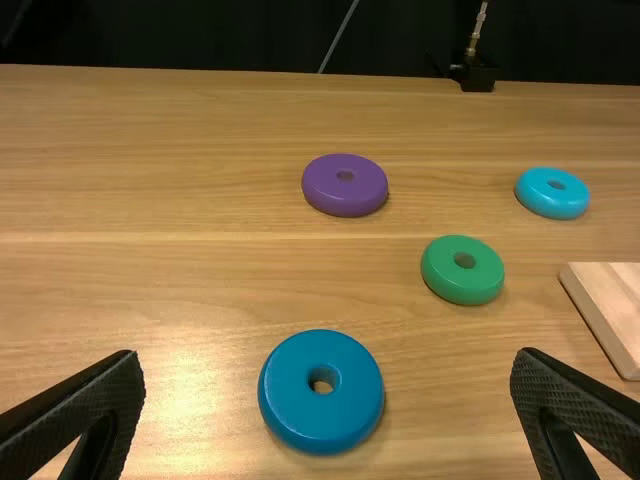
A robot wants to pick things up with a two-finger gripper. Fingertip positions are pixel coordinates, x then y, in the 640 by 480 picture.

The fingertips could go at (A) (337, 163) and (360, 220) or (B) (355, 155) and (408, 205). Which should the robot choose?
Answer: A

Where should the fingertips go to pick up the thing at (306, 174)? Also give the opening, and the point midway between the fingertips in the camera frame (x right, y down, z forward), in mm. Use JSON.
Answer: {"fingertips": [[294, 184], [394, 195]], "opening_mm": 90, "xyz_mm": [19, -43, 354]}

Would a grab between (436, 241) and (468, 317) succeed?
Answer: Yes

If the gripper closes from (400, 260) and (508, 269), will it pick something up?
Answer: Yes

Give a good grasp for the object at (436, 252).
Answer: [[408, 254], [513, 299]]

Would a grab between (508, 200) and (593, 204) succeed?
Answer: Yes

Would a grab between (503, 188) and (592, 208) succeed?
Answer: Yes

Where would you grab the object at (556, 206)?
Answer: [[505, 181], [596, 217]]

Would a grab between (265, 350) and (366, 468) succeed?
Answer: Yes

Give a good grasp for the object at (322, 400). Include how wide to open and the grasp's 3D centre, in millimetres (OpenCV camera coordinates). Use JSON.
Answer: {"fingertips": [[240, 385], [400, 407]], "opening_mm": 88, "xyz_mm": [-2, 86, 211]}

